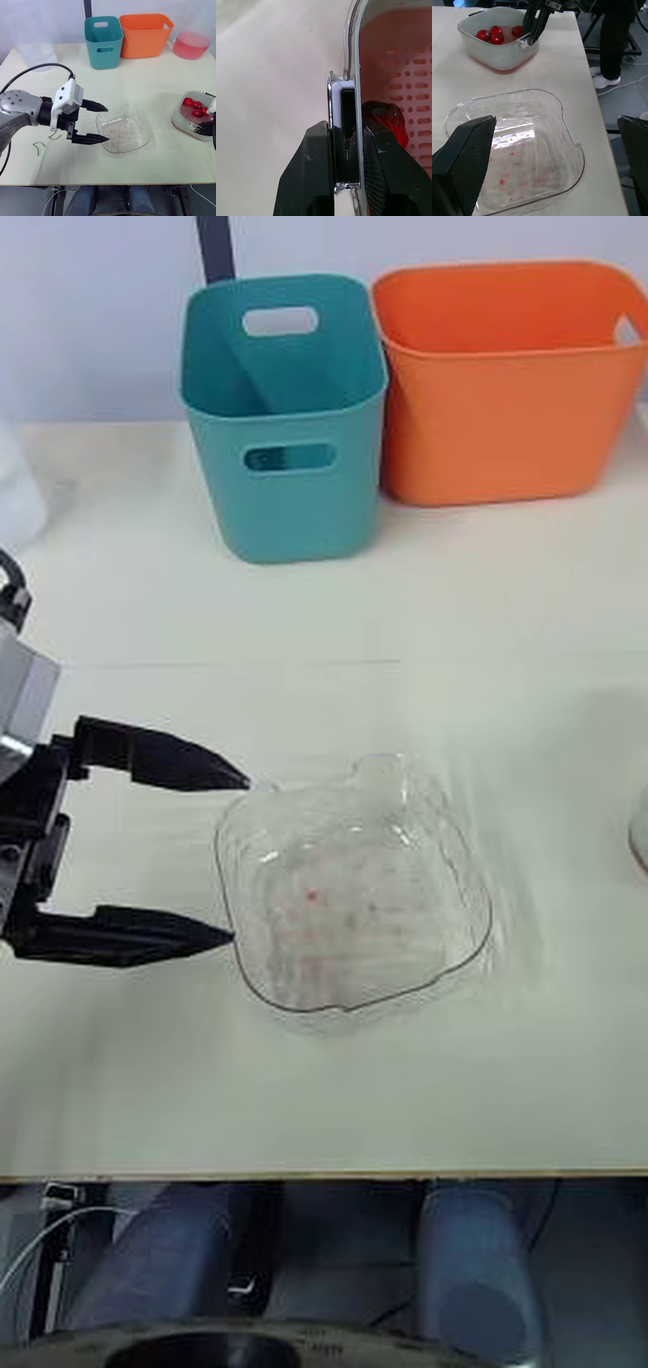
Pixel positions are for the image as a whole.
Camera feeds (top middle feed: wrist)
Which has more distance from the camera: point x=325, y=143 or the colander at pixel x=415, y=58? Answer in a sentence.
Answer: Of the pair the colander at pixel x=415, y=58 and point x=325, y=143, the one farther out is the colander at pixel x=415, y=58.
Which has more distance from the camera: point x=344, y=81 or point x=240, y=63? Answer in a sentence.
Answer: Of the pair point x=240, y=63 and point x=344, y=81, the one farther out is point x=240, y=63.
Which has more distance from the camera: point x=319, y=124 or point x=242, y=66? Answer in a sentence.
Answer: Of the pair point x=242, y=66 and point x=319, y=124, the one farther out is point x=242, y=66.
How far into the scene is point x=252, y=97, counting from the camera in cm? Tell me briefly.
Answer: Point x=252, y=97 has a depth from the camera of 15.3 centimetres.
How far away does point x=227, y=140 sit from the point where this was shot in cm? Answer in a sentence.
Answer: From where the picture was taken, point x=227, y=140 is about 15.3 centimetres away.
